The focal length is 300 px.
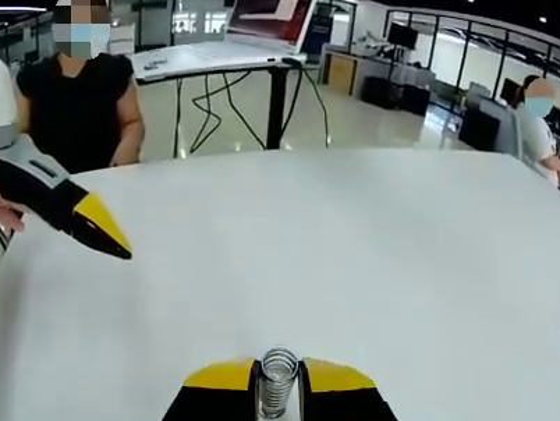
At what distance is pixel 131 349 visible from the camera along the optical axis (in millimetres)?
170

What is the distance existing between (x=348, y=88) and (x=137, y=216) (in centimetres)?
469.7

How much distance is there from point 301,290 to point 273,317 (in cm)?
3.7

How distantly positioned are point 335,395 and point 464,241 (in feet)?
1.105

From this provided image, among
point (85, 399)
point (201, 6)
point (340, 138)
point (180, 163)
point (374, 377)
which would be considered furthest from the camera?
point (201, 6)

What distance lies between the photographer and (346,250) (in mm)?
291

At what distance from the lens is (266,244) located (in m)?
0.285

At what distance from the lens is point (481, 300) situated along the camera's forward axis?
0.242m

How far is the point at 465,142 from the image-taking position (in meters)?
3.597

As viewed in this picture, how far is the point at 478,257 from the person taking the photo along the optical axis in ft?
1.004

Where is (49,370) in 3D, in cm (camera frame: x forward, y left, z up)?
(13.7, 16.3, -10.7)

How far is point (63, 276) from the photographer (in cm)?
21.4

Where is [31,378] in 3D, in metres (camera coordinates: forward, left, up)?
(0.126, 0.176, -0.113)

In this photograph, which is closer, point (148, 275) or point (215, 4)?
point (148, 275)

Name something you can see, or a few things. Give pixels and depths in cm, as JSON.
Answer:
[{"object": "spring", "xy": [277, 393], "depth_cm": 11.7}]

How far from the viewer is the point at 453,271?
27.7 cm

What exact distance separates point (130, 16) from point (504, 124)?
5.930 m

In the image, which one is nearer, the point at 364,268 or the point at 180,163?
the point at 364,268
